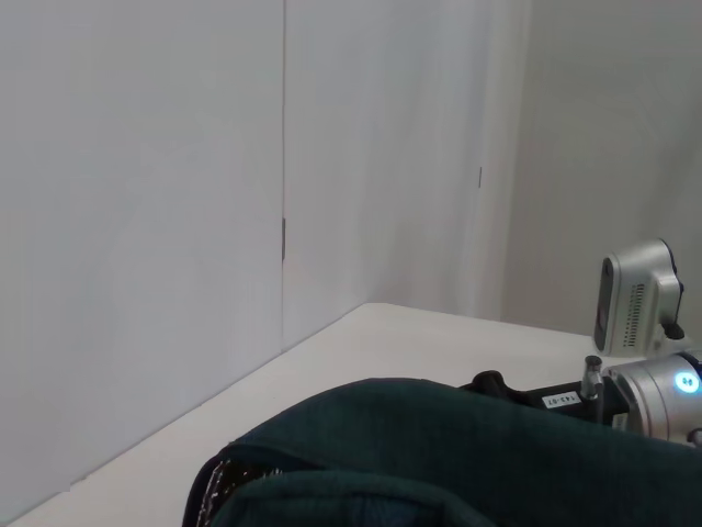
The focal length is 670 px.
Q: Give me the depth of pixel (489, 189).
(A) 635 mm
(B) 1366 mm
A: B
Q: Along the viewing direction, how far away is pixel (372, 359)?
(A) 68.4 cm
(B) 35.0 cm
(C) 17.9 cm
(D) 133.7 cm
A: A
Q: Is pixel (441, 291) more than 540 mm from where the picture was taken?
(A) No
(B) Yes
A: B
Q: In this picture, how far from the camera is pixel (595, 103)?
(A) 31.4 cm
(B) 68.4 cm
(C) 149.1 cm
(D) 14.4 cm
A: C
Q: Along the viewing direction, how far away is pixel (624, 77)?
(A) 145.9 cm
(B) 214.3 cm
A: A
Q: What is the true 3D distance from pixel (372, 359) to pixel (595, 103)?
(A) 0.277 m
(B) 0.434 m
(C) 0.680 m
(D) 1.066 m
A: D
